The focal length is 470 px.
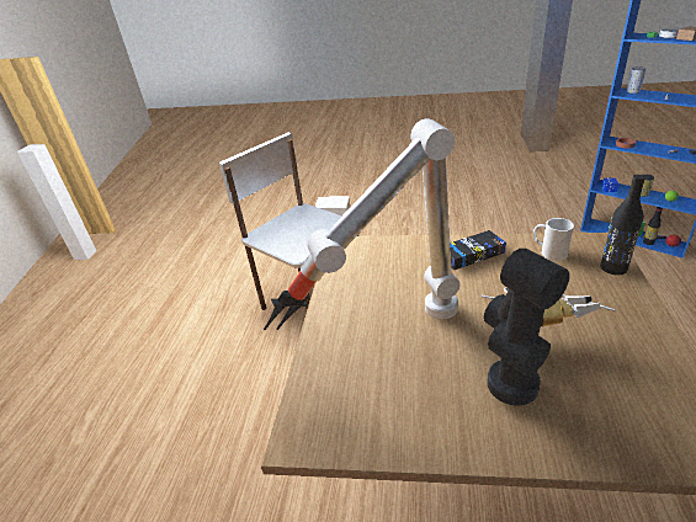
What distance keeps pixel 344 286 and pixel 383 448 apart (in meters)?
0.574

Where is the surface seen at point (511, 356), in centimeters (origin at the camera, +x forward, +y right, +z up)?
(96.7, 34.4, -20.0)

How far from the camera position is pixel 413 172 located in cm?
101.4

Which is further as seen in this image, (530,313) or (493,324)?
(493,324)

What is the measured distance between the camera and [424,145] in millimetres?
990

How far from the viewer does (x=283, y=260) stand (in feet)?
6.885

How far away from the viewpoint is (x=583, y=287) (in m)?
1.333

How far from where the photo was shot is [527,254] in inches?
35.39

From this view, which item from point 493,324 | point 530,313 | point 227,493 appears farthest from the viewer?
point 227,493

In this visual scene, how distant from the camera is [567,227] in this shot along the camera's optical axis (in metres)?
1.442

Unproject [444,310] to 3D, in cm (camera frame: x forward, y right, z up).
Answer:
(126.3, 26.2, -13.6)

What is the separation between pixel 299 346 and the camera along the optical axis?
125.5cm

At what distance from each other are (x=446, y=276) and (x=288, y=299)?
1.376 feet

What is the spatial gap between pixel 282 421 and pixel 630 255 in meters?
1.070

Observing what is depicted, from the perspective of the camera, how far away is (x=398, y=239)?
1640mm

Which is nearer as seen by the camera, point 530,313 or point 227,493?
point 530,313

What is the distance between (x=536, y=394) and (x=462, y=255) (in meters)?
0.531

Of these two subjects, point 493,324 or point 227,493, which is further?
point 227,493

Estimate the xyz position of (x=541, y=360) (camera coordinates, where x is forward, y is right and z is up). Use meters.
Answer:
(0.983, 0.413, -0.212)

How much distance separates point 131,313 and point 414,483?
1.808 m

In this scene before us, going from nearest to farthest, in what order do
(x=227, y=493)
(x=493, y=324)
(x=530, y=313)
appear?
(x=530, y=313), (x=493, y=324), (x=227, y=493)

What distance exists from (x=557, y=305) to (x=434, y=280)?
30.9 centimetres

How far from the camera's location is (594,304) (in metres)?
1.106
